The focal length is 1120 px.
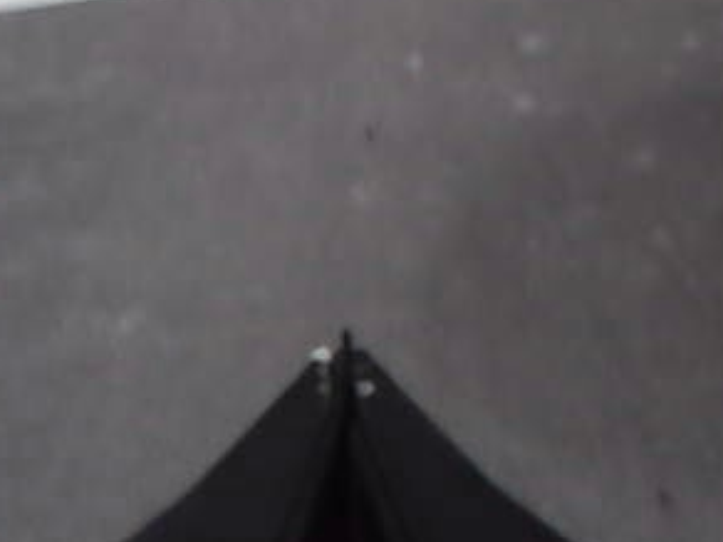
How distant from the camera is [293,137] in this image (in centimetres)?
55.8

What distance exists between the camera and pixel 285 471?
10.1cm

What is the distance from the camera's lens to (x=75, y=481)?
0.38 meters

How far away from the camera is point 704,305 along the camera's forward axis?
40.4 centimetres

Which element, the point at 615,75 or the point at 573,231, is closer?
the point at 573,231

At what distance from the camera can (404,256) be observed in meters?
0.46

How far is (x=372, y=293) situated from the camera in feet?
1.44

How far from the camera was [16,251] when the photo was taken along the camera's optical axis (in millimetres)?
507

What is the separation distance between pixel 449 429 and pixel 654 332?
8.2 cm

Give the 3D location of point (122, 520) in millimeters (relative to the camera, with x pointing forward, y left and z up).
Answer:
(357, 74, -77)

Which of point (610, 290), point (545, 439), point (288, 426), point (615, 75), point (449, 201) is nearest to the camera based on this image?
point (288, 426)

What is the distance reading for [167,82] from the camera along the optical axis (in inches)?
25.14

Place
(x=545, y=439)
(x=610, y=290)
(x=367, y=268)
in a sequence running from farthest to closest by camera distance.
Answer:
(x=367, y=268)
(x=610, y=290)
(x=545, y=439)

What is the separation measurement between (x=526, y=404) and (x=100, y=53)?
0.42 m

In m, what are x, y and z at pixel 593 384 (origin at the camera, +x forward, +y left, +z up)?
(0.378, -0.076, -0.037)

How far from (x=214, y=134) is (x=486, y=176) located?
0.507ft

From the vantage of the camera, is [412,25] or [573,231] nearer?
[573,231]

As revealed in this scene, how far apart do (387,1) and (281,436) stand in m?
0.62

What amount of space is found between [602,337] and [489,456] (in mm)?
69

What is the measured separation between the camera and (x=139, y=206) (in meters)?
0.52

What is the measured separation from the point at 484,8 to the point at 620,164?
0.674 ft

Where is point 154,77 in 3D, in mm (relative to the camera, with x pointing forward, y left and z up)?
(648, 121, 113)

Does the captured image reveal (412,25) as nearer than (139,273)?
No
